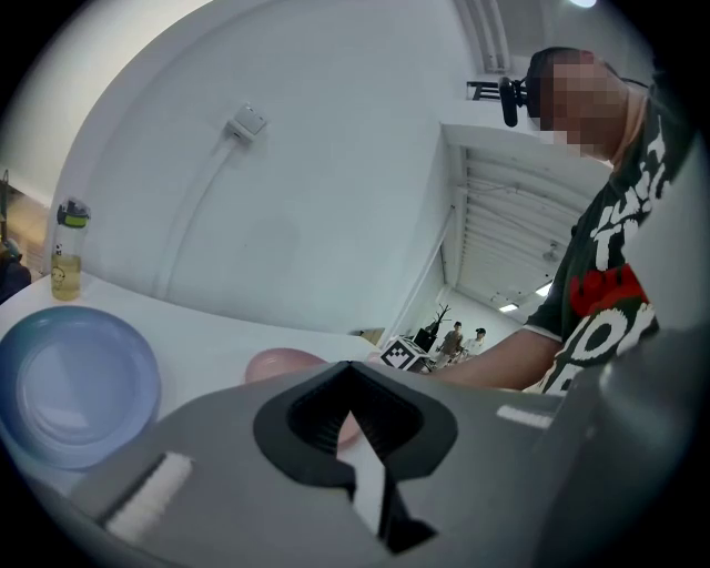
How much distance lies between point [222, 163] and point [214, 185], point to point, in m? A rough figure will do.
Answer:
Approximately 0.06 m.
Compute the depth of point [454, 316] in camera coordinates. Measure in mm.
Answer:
Approximately 3958 mm.
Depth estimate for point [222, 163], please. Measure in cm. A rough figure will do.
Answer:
Approximately 30 cm.
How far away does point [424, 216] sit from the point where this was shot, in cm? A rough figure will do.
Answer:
Approximately 130 cm.
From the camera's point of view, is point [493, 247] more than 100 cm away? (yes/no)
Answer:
Yes.
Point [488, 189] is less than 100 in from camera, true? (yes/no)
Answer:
Yes.
